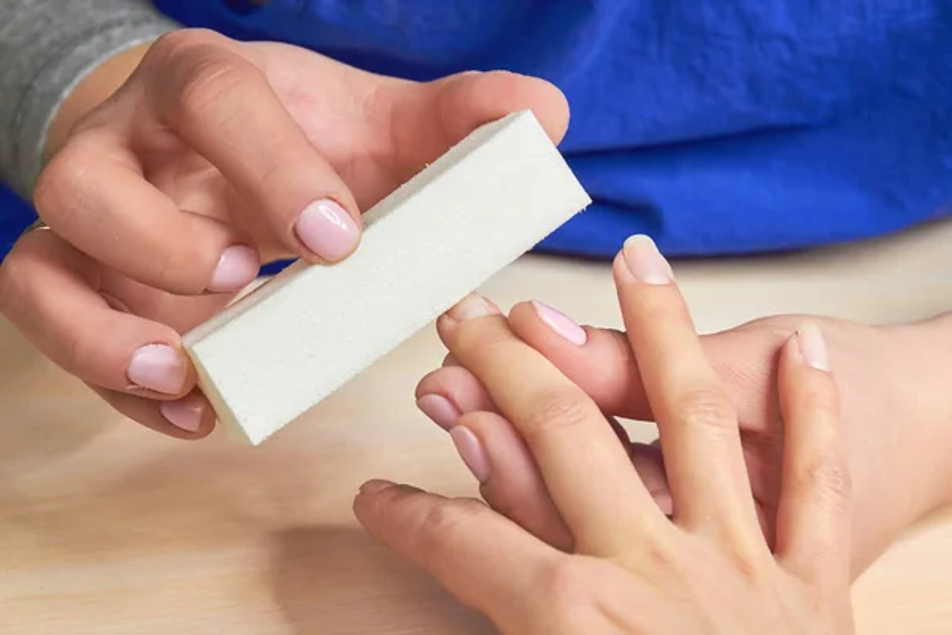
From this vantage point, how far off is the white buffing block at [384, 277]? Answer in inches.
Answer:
12.2 inches
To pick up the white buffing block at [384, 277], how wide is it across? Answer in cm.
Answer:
2.6 centimeters
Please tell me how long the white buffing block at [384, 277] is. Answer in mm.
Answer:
90 millimeters
